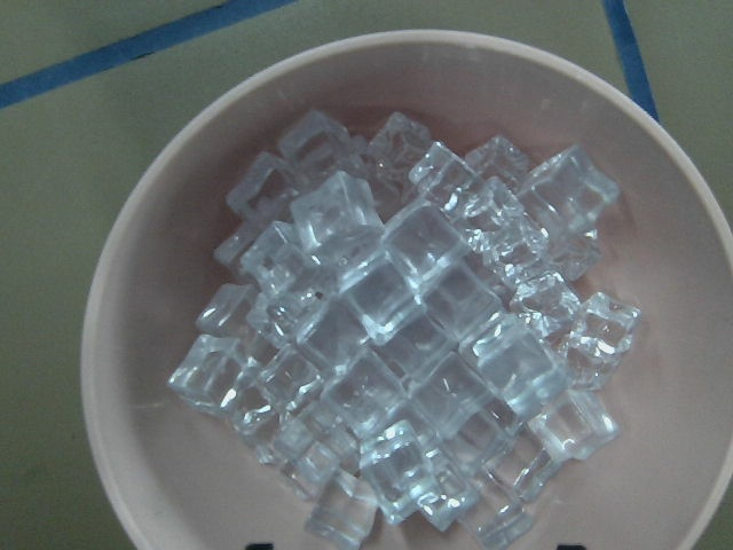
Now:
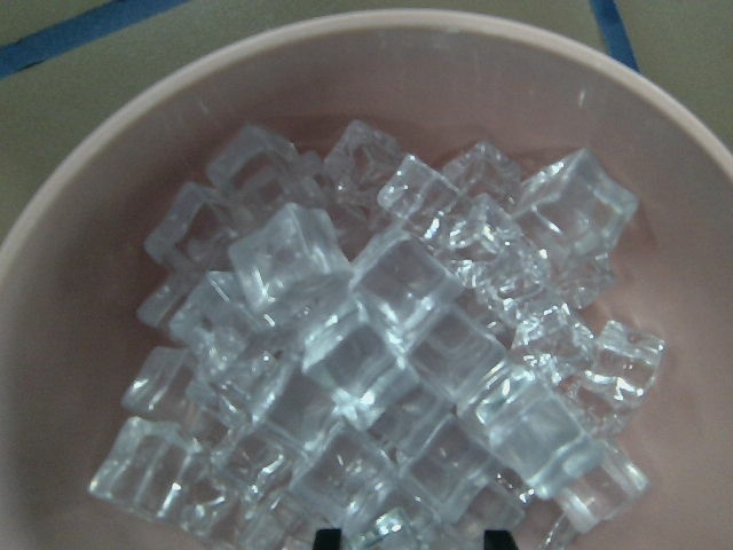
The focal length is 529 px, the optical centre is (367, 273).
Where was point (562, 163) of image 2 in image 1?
[560, 155]
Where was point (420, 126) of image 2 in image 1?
[448, 120]
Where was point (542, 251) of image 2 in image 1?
[542, 230]
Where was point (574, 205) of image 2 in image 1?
[567, 190]
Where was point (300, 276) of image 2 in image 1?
[342, 227]
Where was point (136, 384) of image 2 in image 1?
[207, 310]
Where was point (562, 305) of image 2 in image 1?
[555, 274]
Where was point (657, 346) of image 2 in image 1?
[632, 313]
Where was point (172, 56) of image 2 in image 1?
[253, 54]
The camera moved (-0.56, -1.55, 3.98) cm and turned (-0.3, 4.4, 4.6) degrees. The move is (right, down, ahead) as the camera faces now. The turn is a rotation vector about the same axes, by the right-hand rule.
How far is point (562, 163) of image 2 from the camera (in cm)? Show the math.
Match in image 1: (560, 155)
Lens distortion: small
Without the rotation = (560, 155) rotated by (0.3, -4.4, -4.6) degrees = (506, 142)
Shift in x = 506 - 562 = -56 px
Pixels from centre = 506 - 367 = 139 px
Depth = (focal length * move right - pixels from centre * move ahead) / shift = (529 * (-0.56) - 139 * 3.98) / (-56) = (-296.24 - 553.22) / (-56) = -849.46 / (-56) = 15.2 cm
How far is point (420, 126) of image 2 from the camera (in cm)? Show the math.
Match in image 1: (448, 120)
Lens distortion: small
Without the rotation = (448, 120) rotated by (0.3, -4.4, -4.6) degrees = (394, 114)
Shift in x = 394 - 420 = -26 px
Pixels from centre = 394 - 367 = 27 px
Depth = (focal length * move right - pixels from centre * move ahead) / shift = (529 * (-0.56) - 27 * 3.98) / (-26) = (-296.24 - 107.46) / (-26) = -403.7 / (-26) = 15.5 cm
